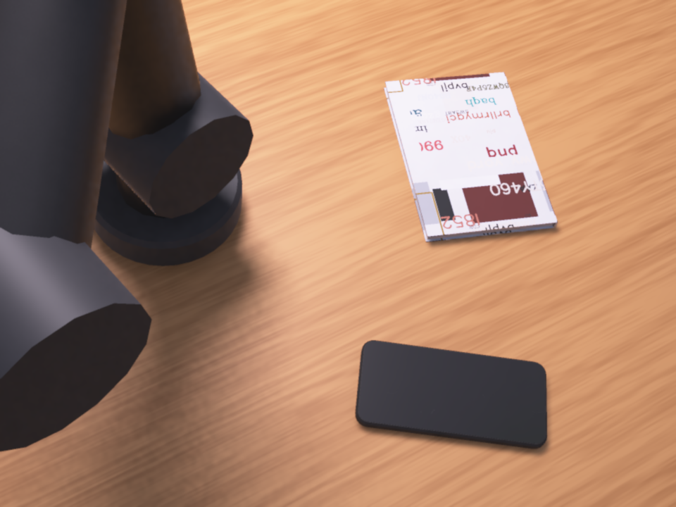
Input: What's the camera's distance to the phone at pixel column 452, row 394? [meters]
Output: 0.759
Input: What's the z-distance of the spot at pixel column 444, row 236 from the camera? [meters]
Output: 0.841
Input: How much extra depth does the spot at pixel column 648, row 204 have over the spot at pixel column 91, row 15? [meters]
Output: 0.411
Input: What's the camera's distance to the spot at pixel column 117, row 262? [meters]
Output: 0.800
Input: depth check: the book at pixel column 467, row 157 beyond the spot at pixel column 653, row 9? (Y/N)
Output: N
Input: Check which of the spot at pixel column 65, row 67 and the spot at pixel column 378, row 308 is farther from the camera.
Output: spot at pixel column 378, row 308
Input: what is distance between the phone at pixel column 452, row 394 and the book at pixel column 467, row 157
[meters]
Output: 0.234
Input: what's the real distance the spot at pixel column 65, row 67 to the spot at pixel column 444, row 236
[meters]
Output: 0.444
